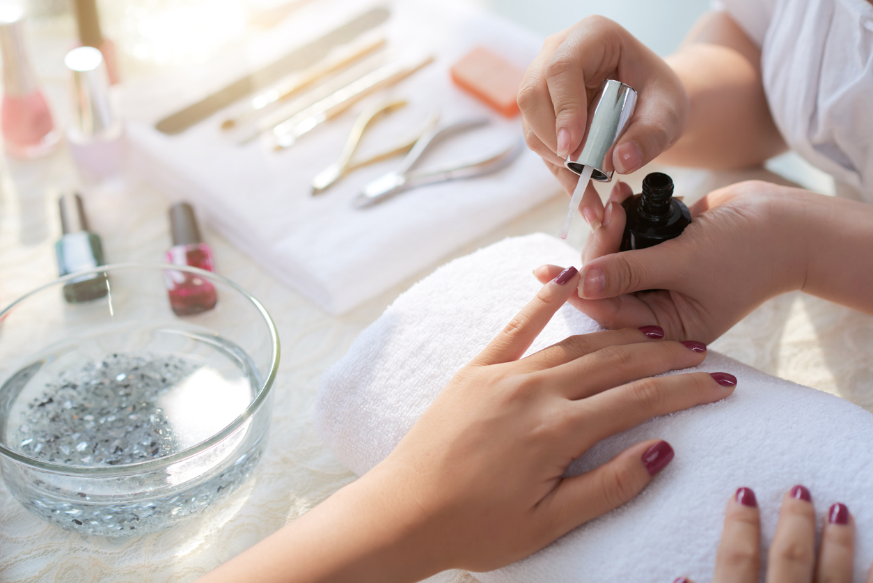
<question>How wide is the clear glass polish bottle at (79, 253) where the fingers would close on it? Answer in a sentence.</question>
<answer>The real width of the clear glass polish bottle at (79, 253) is roughly 0.026 m.</answer>
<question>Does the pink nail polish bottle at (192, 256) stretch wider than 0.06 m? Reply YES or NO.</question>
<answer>NO</answer>
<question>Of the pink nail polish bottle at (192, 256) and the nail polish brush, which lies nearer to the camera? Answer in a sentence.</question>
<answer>From the camera's viewpoint, the closer of the pink nail polish bottle at (192, 256) and the nail polish brush is the nail polish brush.</answer>
